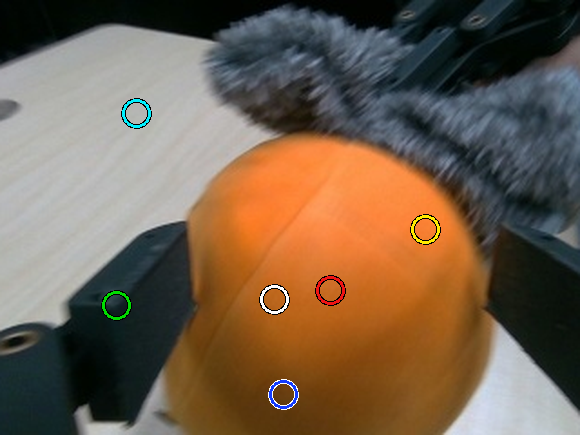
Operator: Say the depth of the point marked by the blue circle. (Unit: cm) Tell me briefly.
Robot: Around 8.5 cm.
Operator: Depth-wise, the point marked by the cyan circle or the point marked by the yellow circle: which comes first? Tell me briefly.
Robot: The point marked by the yellow circle, it seems.
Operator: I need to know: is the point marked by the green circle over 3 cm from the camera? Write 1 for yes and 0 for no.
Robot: 1
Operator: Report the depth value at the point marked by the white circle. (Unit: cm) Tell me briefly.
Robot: Estimated at 8.6 cm.
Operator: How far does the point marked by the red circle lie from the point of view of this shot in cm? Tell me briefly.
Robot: Looks like 8.4 cm.
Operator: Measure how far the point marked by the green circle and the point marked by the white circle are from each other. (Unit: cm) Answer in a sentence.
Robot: It's about 3.4 cm.
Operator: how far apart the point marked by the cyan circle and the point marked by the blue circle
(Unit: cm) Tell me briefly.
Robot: About 36.2 cm.
